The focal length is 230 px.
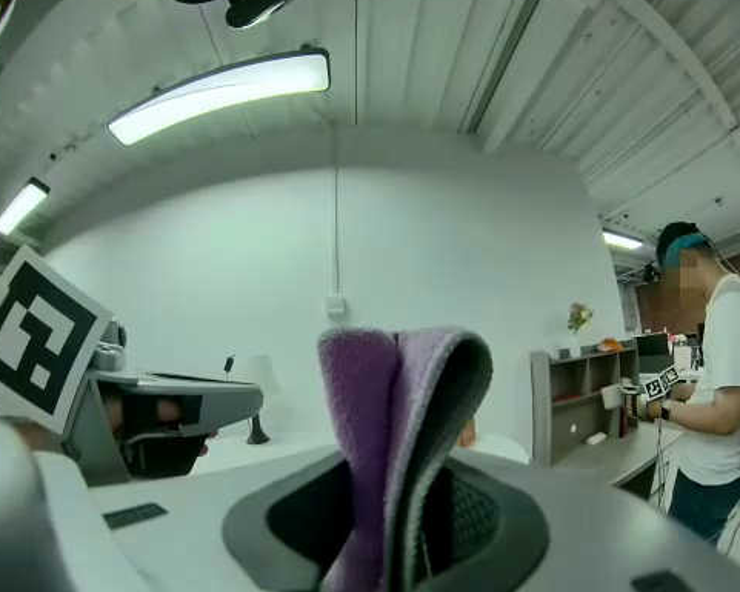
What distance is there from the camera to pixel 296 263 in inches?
46.51

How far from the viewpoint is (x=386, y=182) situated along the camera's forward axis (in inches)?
51.73

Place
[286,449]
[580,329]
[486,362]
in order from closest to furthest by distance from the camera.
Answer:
[486,362] → [286,449] → [580,329]

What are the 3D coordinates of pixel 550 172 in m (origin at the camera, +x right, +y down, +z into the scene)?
(1.339, -0.985, 1.413)

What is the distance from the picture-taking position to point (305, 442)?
32.36 inches

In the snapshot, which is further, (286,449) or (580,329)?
(580,329)

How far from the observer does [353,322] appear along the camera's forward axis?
3.634 feet

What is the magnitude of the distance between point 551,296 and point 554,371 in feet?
1.478

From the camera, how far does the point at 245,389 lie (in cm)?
16.3

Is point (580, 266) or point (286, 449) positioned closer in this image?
point (286, 449)

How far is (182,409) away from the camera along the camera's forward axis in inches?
4.50

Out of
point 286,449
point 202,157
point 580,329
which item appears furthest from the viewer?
point 202,157

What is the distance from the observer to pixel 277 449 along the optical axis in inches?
29.20

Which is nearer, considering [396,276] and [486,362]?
[486,362]

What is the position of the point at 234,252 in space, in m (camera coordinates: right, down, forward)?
(-0.742, -0.249, 1.198)

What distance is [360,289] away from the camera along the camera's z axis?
3.765 feet

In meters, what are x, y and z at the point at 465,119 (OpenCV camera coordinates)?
(0.639, -1.263, 1.383)

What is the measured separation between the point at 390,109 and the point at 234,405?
5.900 feet

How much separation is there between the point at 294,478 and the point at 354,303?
1.071m

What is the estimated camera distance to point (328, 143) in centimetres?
139.2

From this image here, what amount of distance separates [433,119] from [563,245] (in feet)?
4.011

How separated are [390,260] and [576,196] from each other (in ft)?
5.261

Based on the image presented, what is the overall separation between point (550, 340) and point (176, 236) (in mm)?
2319
